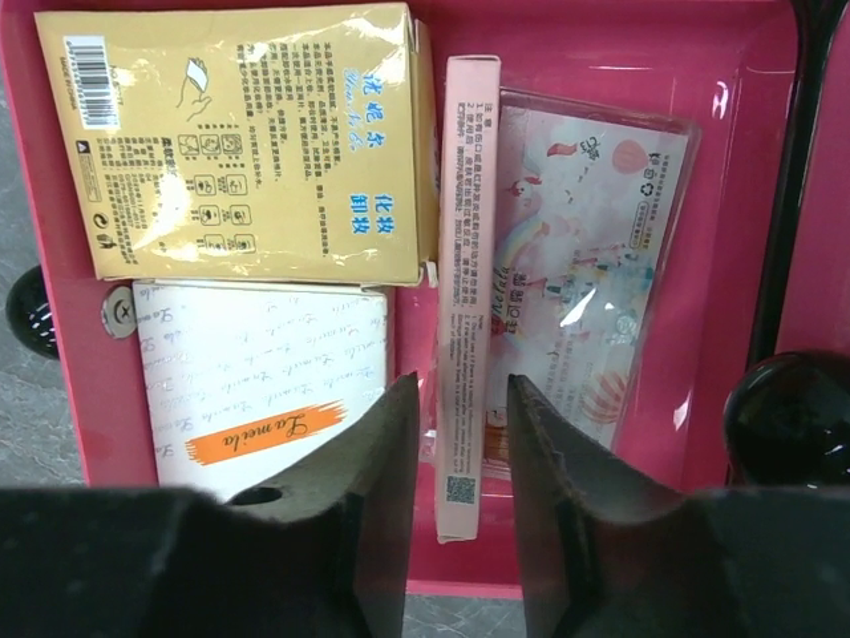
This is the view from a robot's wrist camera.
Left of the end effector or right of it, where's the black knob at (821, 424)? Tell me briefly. Right, that's it.
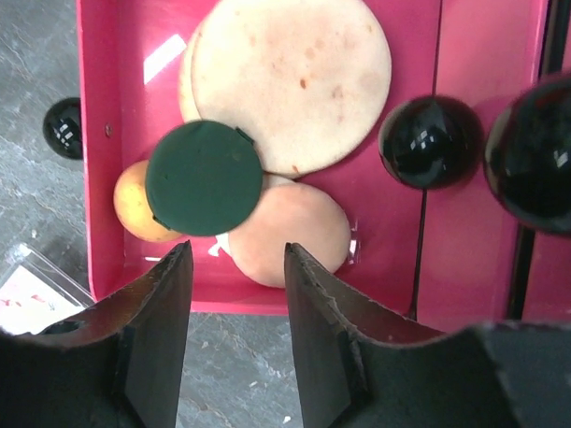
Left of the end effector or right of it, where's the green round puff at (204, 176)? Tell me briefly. Left, that's it.
